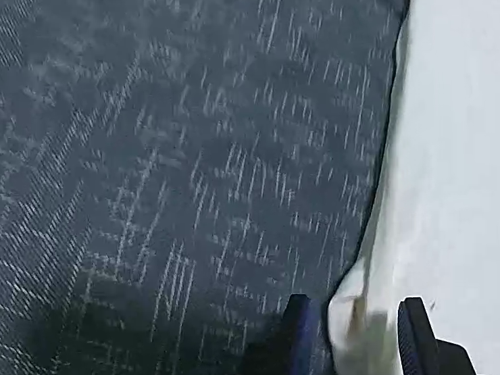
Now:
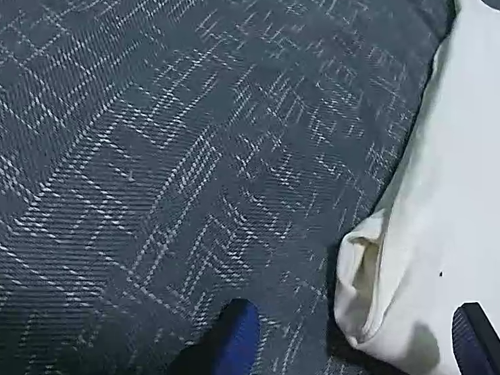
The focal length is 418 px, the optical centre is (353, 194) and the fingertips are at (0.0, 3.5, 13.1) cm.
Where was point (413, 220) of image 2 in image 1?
[398, 250]
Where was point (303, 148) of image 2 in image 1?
[275, 219]
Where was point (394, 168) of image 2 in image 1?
[372, 196]
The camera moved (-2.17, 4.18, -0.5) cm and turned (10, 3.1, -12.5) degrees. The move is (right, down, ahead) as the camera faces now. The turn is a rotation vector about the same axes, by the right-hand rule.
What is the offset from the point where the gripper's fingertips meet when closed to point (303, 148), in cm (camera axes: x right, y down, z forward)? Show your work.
Same point in image 1: (275, 219)
Lens distortion: small
With the camera's turn undone = (275, 219) rotated by (-10, -3.1, 12.5) degrees = (238, 273)
Shift in y = 273 − 148 = 125 px
Pixels from centre = 273 − 194 = 79 px
Depth = (focal length × move down − pixels from centre × move ahead) / shift = (418 × 4.18 − 79 × (-0.5)) / 125 = (1747.24 − (-39.5)) / 125 = 1786.74 / 125 = 14.3 cm
Right of the camera = (x − centre x) × depth / focal length = (303 − 353) × 14.3 / 418 = -1.7 cm
Down from the camera = (y − centre y) × depth / focal length = (148 − 194) × 14.3 / 418 = -1.6 cm
From the fingertips = (right, down, depth) − fingertips = (-1.7, -1.6, 14.3) − (0.0, 3.5, 13.1) = (-1.7, -5.1, 1.2) cm
If I closed now, would that point be between the fingertips? no
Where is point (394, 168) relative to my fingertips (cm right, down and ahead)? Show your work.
Same point in image 1: (372, 196)
Lens distortion: small
With the camera's turn undone = (372, 196) rotated by (-10, -3.1, 12.5) degrees = (341, 271)
Shift in y = 271 − 168 = 103 px
Pixels from centre = 271 − 194 = 77 px
Depth = (focal length × move down − pixels from centre × move ahead) / shift = (418 × 4.18 − 77 × (-0.5)) / 103 = (1747.24 − (-38.5)) / 103 = 1785.74 / 103 = 17.3 cm
Right of the camera = (x − centre x) × depth / focal length = (394 − 353) × 17.3 / 418 = 1.7 cm
Down from the camera = (y − centre y) × depth / focal length = (168 − 194) × 17.3 / 418 = -1.1 cm
From the fingertips = (right, down, depth) − fingertips = (1.7, -1.1, 17.3) − (0.0, 3.5, 13.1) = (1.7, -4.6, 4.2) cm
If I closed now, would that point be between the fingertips? no
